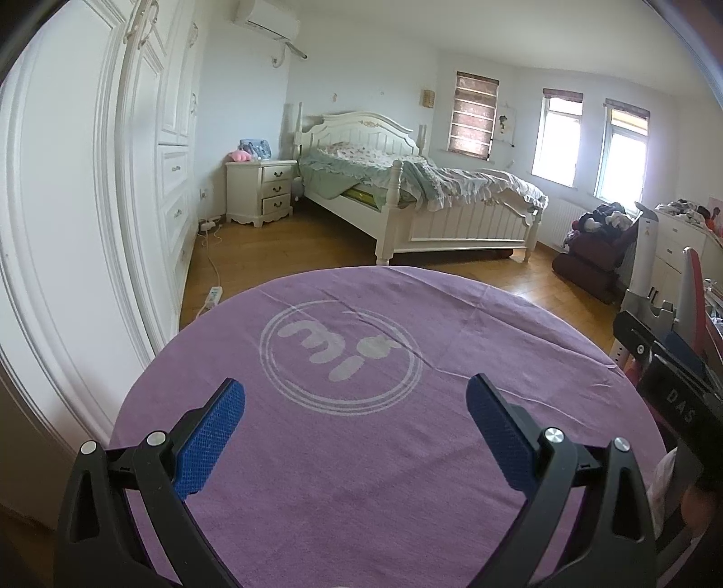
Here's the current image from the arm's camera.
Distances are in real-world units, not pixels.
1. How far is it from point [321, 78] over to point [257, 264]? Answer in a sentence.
From point [321, 78] to point [257, 264] it is 253cm.
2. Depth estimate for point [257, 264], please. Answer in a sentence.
In this image, the depth of point [257, 264] is roughly 165cm.
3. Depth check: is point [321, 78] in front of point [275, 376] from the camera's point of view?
no
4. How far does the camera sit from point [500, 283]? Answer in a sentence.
Point [500, 283] lies at roughly 185cm from the camera.
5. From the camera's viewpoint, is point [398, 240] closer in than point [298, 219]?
yes
